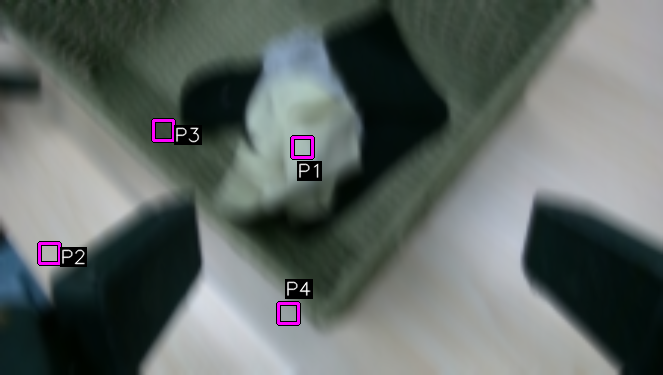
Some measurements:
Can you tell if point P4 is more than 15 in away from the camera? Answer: No.
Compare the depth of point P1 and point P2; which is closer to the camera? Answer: Point P1.
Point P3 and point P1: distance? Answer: 6.9 in.
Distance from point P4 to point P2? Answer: 9.6 in.
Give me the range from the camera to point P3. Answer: 13.6 in.
